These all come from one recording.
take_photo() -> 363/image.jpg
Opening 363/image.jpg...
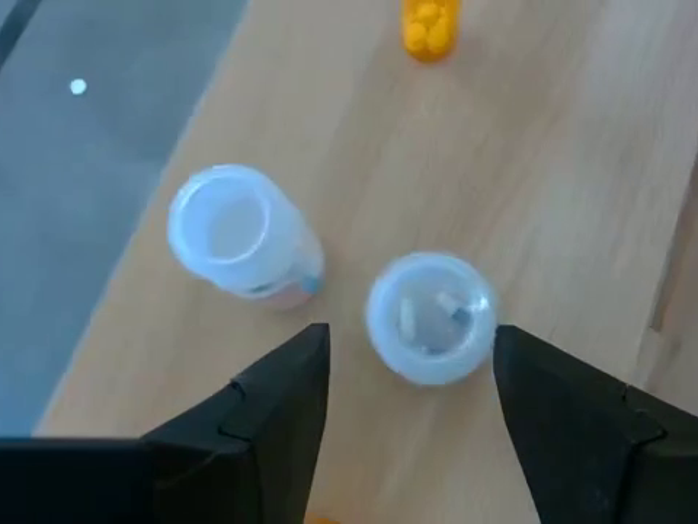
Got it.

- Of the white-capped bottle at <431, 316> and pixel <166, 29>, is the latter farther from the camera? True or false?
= True
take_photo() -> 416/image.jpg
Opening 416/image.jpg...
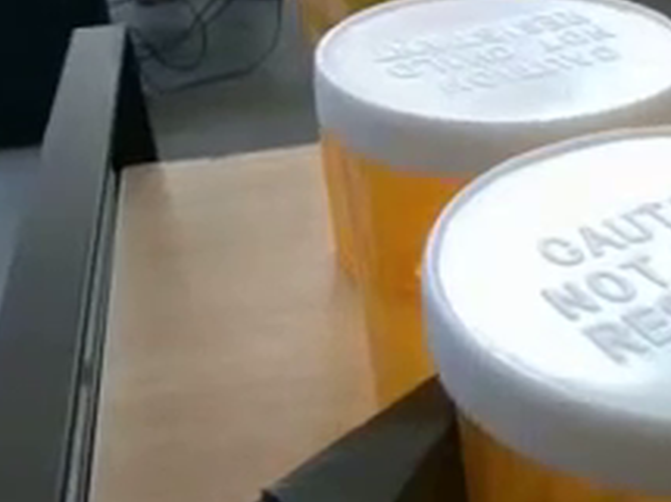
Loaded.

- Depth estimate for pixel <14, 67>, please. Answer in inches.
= 109.1
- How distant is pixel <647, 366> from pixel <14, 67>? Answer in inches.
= 112.3
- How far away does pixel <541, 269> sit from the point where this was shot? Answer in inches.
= 3.2
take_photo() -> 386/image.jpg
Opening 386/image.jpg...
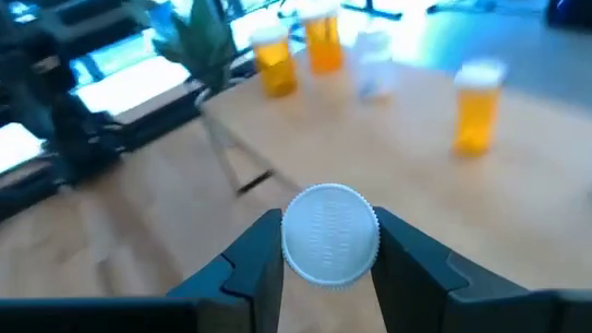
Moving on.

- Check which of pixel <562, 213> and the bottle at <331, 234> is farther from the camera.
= pixel <562, 213>
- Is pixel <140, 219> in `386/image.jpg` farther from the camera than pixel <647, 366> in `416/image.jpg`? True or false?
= True
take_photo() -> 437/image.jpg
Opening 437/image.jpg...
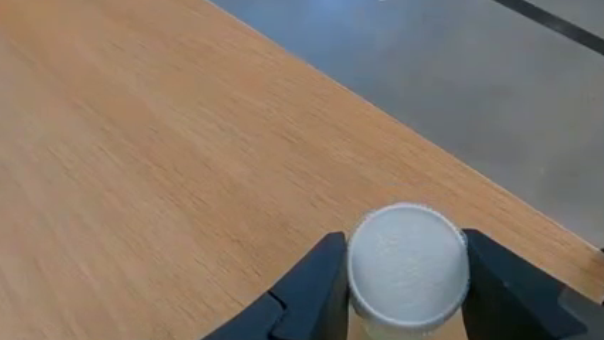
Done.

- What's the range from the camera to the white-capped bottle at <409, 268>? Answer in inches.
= 3.6
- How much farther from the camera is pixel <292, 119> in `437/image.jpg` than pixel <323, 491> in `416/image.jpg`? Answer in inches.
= 4.4
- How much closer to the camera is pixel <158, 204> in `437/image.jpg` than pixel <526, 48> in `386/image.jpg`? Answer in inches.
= 81.3
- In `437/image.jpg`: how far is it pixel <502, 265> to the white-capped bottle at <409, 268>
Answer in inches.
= 0.7
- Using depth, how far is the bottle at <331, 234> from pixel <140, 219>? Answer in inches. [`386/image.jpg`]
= 18.8
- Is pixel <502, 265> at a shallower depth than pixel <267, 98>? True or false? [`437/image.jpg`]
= True
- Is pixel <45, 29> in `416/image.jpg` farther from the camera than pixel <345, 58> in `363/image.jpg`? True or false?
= True
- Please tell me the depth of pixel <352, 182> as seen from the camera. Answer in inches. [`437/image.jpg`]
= 6.8
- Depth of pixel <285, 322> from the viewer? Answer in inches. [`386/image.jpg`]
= 13.5
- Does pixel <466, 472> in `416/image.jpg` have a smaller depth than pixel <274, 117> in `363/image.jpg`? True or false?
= True
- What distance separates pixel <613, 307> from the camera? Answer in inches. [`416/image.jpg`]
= 3.0
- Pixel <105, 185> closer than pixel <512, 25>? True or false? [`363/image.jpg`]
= False
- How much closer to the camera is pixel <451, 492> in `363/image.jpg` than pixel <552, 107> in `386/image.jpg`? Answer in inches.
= 4.6
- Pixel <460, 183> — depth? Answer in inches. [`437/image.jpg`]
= 6.6
